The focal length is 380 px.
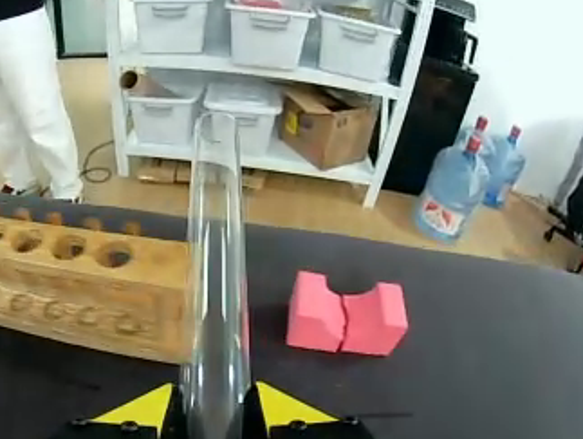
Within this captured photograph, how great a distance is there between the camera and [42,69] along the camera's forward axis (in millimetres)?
981

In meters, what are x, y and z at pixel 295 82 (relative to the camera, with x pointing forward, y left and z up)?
(1.611, -0.031, 0.604)

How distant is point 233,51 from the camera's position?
124.4cm

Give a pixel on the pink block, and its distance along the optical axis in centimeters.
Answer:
(351,318), 27.7 centimeters

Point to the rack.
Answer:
(40, 280)

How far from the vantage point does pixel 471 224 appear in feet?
5.977

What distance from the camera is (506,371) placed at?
0.945 feet

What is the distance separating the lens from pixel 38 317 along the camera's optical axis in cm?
22.3

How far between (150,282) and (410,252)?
0.912 feet

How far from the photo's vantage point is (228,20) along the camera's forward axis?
1449mm

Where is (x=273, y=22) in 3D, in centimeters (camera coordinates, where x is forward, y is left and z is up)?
(115.3, 3.7, 65.6)

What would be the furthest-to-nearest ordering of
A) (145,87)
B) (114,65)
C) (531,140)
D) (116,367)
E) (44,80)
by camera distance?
(531,140) > (145,87) > (114,65) > (44,80) > (116,367)

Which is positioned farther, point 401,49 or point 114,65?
point 401,49

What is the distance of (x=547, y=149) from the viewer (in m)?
2.017

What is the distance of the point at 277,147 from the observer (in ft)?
5.486

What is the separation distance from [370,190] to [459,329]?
142.5 cm

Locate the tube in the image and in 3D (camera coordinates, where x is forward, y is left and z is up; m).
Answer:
(213, 224), at (0.136, 0.028, -0.002)

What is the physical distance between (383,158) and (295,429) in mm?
1613

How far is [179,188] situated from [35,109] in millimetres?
746

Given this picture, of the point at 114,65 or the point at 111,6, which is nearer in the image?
the point at 111,6
